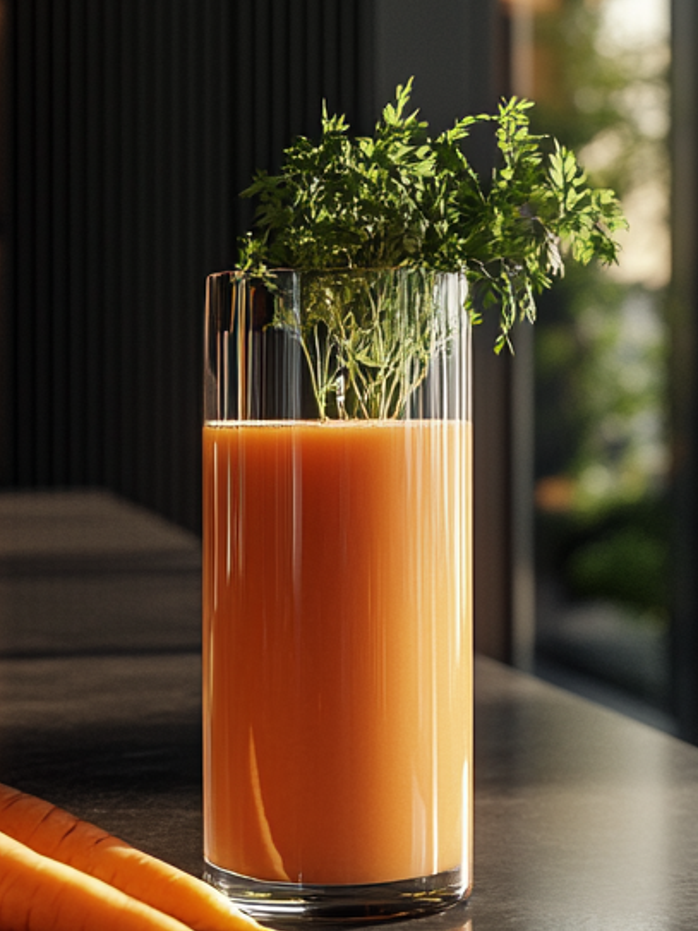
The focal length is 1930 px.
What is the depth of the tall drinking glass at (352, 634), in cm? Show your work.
Opposite edges: (339, 270), (335, 916)
Actual size ≈ 21.0 cm
Size in pixels = √((339 - 335)² + (916 - 270)²) = 646 px
Depth = focal length × actual size / size in pixels = 1930 × 21.0 / 646 = 62.7 cm
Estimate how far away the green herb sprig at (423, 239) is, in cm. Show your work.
Opposite edges: (315, 412), (612, 190)
Actual size ≈ 12.0 cm
Size in pixels = √((612 - 315)² + (412 - 190)²) = 371 px
Depth = focal length × actual size / size in pixels = 1930 × 12.0 / 371 = 62.4 cm
